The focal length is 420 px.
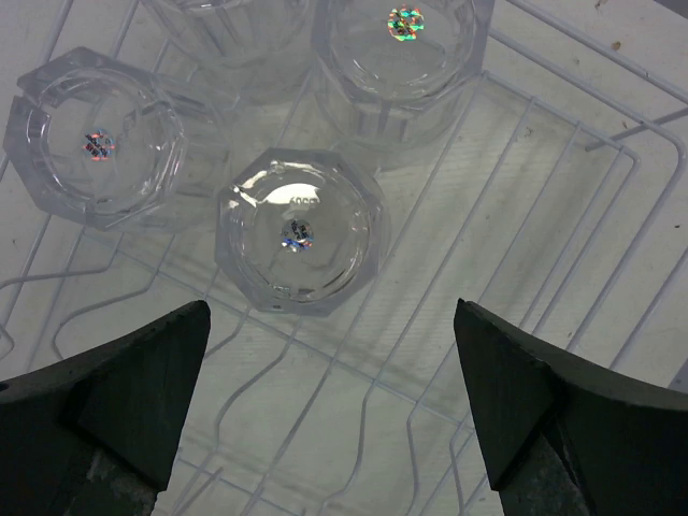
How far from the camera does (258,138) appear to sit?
10.28 inches

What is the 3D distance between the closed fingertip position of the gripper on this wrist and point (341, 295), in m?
0.019

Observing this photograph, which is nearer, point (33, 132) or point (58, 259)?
point (33, 132)

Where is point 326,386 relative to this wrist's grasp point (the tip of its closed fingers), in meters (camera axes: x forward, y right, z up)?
(0.138, -0.009, -0.061)

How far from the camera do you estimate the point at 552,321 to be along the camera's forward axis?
0.912 feet

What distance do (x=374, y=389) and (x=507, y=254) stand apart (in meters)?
0.127

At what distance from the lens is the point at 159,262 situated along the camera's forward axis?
10.72 inches

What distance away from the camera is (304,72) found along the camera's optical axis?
25.5 centimetres

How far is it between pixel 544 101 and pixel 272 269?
0.669 feet

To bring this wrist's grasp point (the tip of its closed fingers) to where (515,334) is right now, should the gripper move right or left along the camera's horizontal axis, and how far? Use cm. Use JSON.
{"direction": "right", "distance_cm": 5.1}

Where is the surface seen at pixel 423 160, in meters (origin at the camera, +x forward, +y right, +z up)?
(0.263, 0.045, 0.063)

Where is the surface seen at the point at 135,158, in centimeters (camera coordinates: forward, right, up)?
(15.8, -8.2, 3.9)

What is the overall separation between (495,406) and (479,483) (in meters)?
0.229

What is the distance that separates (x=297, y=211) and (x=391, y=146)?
0.226 ft

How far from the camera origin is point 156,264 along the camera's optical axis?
0.274 metres

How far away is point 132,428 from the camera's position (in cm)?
9.5

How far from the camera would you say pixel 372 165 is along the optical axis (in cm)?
26.4

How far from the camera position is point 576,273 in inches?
10.74

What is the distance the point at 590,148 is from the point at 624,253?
7.2 cm

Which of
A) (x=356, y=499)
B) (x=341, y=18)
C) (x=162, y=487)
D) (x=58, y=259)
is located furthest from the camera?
(x=356, y=499)

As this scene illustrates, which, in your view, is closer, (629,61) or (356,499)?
(629,61)

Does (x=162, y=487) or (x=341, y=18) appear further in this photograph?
(x=341, y=18)

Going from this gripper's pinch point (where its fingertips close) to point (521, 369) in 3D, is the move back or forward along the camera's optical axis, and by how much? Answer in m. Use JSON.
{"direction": "back", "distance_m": 0.055}

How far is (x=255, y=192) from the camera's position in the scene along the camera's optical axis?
0.157 metres

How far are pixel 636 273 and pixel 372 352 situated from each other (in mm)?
182

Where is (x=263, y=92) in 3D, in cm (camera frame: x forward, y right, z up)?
(25.7, -5.3, 10.3)

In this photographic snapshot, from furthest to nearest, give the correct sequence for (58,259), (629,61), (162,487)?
1. (58,259)
2. (629,61)
3. (162,487)
